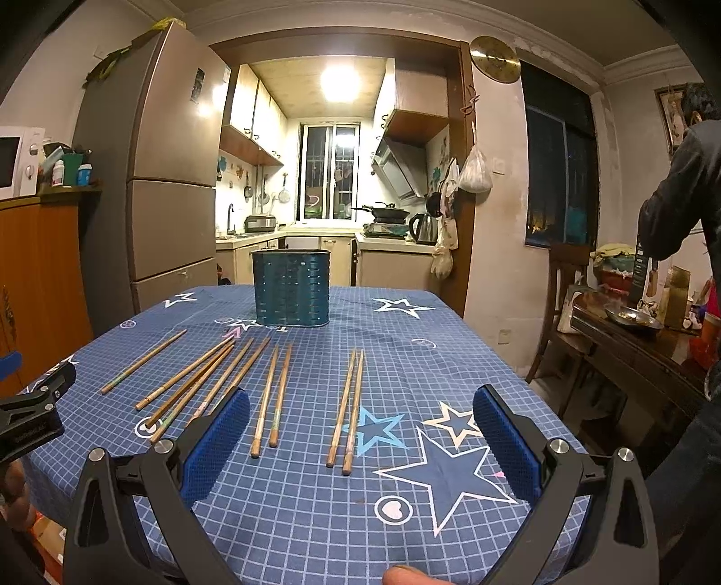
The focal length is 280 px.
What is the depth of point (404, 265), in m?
1.682
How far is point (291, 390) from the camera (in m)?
0.320
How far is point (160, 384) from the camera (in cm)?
29.1
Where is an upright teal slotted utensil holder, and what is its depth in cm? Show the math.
Position in the image: (291, 288)
Opposite edges: (254, 288), (329, 288)
Apparent span = 329 − 254 = 75 px
True span ≈ 14.7 cm
Depth = focal length × true span / apparent span = 280 × 14.7 / 75 = 54.9 cm
